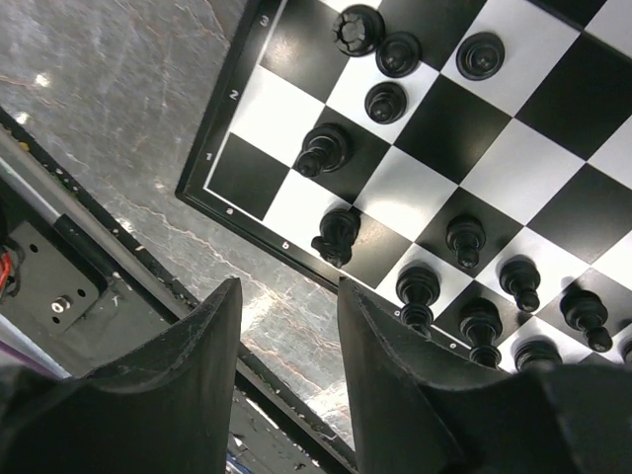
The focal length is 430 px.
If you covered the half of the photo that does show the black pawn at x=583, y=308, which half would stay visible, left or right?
left
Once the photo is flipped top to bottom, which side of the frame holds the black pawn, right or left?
right
